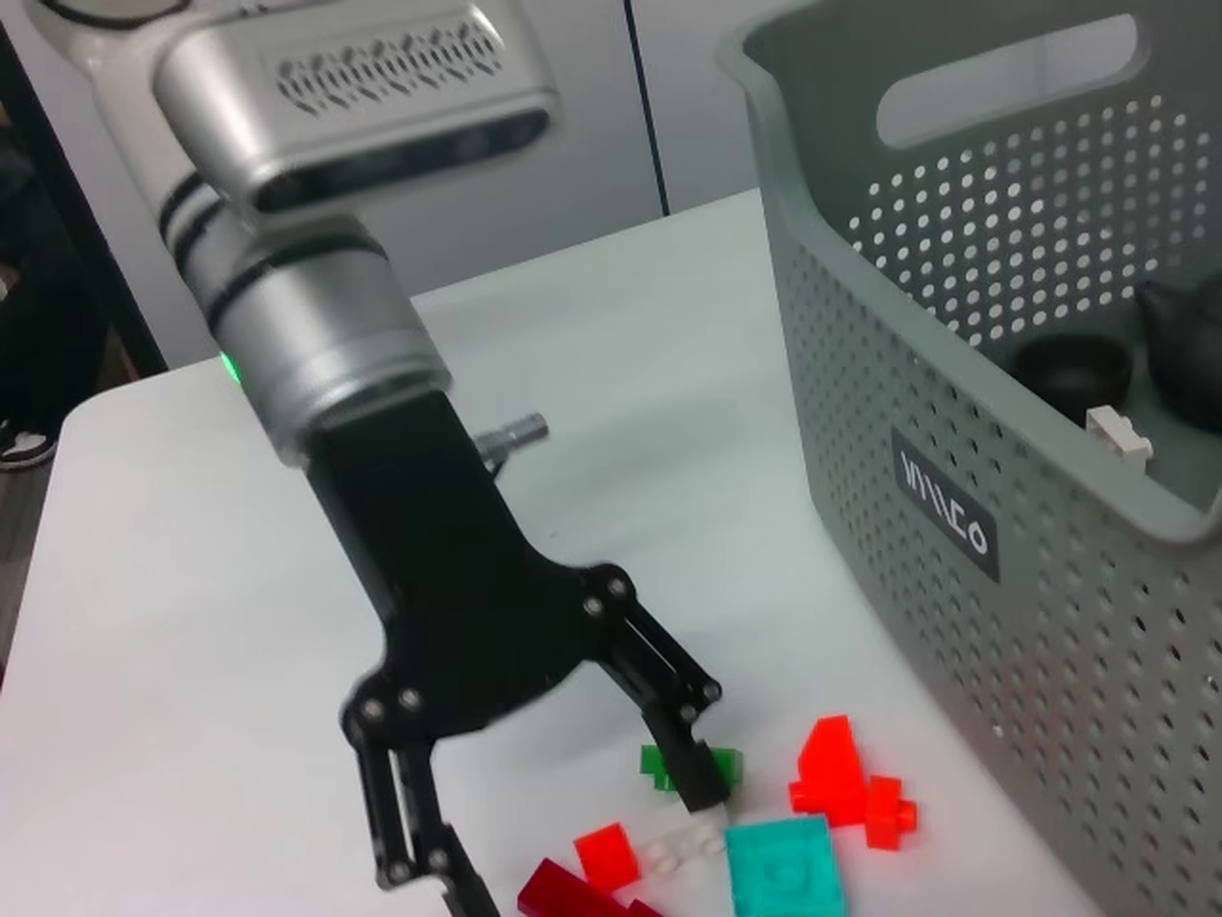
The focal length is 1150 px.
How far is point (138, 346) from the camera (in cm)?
105.7
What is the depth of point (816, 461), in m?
0.439
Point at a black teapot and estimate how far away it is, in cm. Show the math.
Pixel: (1180, 319)
Edge pixels: (1179, 291), (1179, 415)
Size in the image = 415 - 291 = 124 px
Real size: about 5.0 cm
Depth = focal length * real size / size in the image = 1150 * 5.0 / 124 = 46.4 cm
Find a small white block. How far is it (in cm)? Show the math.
Pixel: (1114, 425)
Edge pixels: (1088, 411), (1149, 457)
Size in the image = sqrt((1149 - 1088)^2 + (457 - 411)^2) = 76 px
Real size: about 3.1 cm
Depth = focal length * real size / size in the image = 1150 * 3.1 / 76 = 46.9 cm
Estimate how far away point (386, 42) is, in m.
0.285
